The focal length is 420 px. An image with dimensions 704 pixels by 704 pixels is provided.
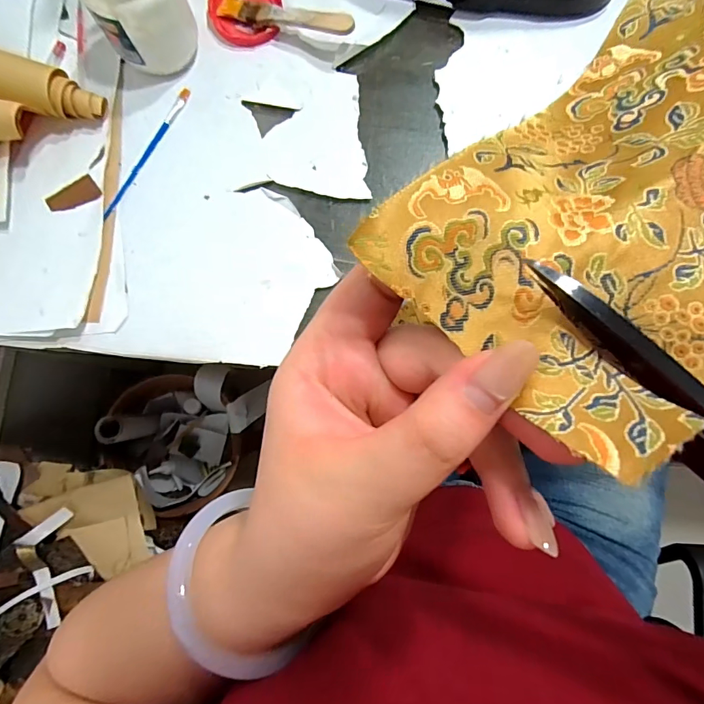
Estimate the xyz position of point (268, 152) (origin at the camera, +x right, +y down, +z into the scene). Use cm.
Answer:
(-7.6, -18.9, 40.6)

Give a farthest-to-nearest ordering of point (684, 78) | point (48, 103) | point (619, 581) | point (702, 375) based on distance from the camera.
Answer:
point (619, 581), point (48, 103), point (684, 78), point (702, 375)

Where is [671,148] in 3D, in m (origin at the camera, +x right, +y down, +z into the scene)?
(0.094, -0.060, 0.116)

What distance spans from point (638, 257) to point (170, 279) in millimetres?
371

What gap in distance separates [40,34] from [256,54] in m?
0.194

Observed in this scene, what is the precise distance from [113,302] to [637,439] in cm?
40.4

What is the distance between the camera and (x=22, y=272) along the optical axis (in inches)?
15.20

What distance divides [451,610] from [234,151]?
407 millimetres

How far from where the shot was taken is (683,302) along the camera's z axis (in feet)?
0.343

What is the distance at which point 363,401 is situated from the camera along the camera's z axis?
148 millimetres

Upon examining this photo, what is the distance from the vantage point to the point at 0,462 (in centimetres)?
68.3

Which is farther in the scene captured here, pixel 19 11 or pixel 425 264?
pixel 19 11

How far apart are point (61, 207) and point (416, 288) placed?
405 millimetres

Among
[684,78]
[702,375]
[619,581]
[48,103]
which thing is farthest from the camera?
[619,581]

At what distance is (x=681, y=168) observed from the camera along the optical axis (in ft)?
0.364

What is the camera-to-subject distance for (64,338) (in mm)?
383

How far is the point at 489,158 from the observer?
12.9 cm

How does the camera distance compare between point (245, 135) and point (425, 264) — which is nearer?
point (425, 264)

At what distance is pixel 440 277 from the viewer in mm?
122

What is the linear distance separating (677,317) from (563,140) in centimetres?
7.4

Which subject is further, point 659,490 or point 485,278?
point 659,490

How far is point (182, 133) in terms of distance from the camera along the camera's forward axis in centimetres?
40.9

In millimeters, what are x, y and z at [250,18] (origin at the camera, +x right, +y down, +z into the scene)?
(-94, -319, 413)
